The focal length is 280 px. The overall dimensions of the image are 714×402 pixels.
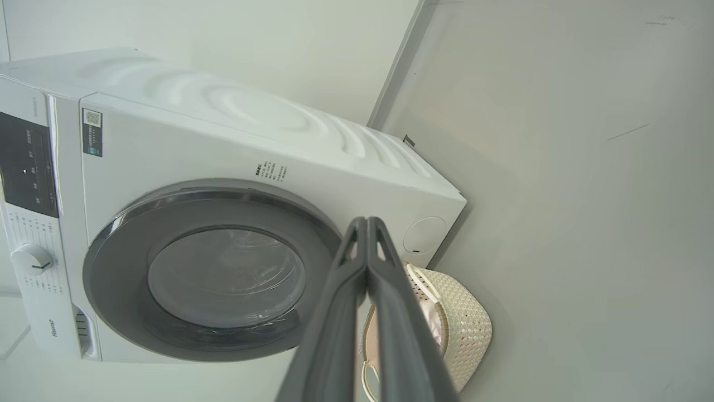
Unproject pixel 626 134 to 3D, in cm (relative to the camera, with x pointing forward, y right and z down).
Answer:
(39.2, 40.7, -12.8)

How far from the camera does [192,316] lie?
585 mm

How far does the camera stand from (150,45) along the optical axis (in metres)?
0.77

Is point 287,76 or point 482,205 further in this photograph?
point 287,76

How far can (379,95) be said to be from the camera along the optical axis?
3.207ft

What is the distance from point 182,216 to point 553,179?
626 millimetres

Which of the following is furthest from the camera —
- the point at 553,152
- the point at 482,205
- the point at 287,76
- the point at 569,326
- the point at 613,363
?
the point at 287,76

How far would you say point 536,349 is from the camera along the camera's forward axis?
432 millimetres

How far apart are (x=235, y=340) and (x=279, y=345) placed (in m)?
0.10

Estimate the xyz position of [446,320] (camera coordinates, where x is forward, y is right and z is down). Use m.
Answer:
(0.434, 0.145, 0.161)

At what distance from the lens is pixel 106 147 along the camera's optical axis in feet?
1.21

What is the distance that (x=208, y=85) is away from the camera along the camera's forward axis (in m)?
0.57

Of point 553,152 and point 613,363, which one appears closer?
point 613,363

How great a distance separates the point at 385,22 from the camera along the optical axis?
853 millimetres

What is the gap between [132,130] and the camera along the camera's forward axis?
0.37m

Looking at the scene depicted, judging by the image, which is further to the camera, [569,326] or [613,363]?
[569,326]

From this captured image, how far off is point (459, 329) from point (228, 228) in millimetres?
410

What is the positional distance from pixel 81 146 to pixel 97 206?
9.9 centimetres

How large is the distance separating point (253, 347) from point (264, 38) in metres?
0.87

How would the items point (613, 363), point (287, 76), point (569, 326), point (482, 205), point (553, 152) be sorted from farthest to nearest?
point (287, 76), point (482, 205), point (553, 152), point (569, 326), point (613, 363)

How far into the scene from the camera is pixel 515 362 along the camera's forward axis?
0.46m

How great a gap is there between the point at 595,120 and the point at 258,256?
657 mm

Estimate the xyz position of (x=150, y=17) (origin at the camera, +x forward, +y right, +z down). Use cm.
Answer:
(73.3, -57.3, -56.5)
